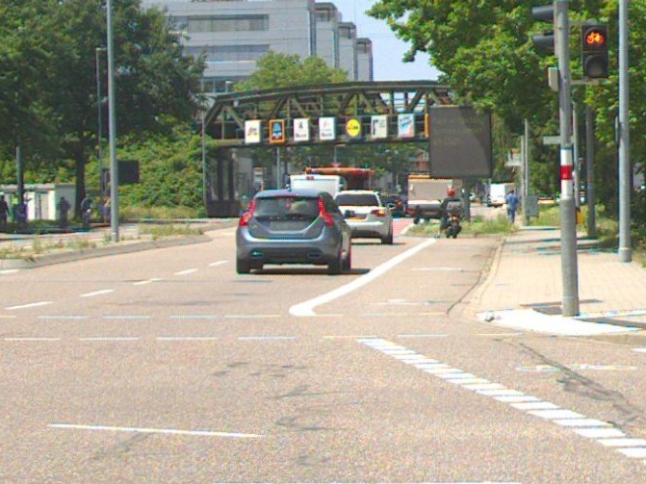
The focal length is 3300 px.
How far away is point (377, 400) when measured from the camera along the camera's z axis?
20.6 m

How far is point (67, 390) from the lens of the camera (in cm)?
2210

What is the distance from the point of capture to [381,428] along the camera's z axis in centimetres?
1845

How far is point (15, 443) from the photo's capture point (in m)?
17.7

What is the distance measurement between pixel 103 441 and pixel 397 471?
2.46 meters

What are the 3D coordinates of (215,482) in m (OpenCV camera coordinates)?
(-0.50, 1.11, 15.43)

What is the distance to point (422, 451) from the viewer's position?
55.2ft

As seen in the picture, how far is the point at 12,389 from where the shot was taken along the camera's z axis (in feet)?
72.4

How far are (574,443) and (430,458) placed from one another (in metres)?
1.07

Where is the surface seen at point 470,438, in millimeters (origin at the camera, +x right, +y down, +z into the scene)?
(786, 1040, 17586)

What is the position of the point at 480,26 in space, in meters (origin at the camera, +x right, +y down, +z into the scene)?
(3.25, -4.43, 68.14)

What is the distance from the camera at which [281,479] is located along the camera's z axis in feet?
50.5

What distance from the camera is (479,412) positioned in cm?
1956

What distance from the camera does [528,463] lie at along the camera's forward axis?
1614cm

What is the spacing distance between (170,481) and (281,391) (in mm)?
6609
